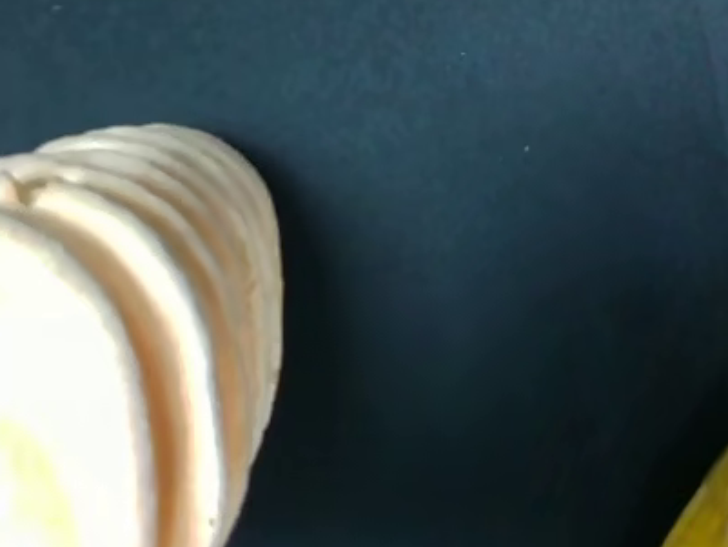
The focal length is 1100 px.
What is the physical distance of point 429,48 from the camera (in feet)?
0.87

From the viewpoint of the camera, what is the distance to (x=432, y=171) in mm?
267

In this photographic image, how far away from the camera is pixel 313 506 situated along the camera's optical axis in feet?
0.86

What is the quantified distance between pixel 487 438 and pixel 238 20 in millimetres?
118

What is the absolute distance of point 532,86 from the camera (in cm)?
27.6

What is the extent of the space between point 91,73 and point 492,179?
100 millimetres

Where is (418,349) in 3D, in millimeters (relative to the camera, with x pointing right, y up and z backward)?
(13, -18, -269)

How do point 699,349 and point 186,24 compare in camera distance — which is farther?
point 699,349

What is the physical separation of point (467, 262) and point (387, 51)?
54 mm

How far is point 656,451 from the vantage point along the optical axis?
0.970 feet

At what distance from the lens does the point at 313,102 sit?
25.5 cm

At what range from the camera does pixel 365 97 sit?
0.851 ft

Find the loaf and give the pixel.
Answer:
(80,422)

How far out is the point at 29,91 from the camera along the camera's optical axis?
23.0 cm

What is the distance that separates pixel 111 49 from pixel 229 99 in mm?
28

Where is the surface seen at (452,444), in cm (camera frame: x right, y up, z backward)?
(2.2, -4.2, -27.4)
